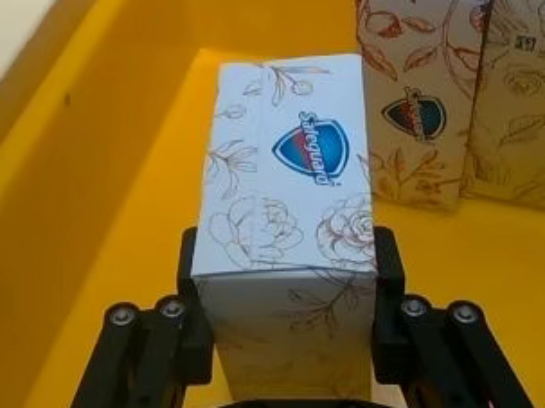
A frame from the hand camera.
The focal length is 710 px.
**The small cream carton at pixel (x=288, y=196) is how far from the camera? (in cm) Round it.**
Roughly 15cm.

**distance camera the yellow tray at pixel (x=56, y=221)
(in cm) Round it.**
That's 23cm.

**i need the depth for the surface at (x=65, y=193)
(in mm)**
Roughly 229mm.

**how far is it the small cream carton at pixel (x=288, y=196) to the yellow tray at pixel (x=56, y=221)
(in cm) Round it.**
Approximately 10cm.

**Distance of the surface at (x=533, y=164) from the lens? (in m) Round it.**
Roughly 0.23m.

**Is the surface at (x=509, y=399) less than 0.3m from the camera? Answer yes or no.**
Yes.

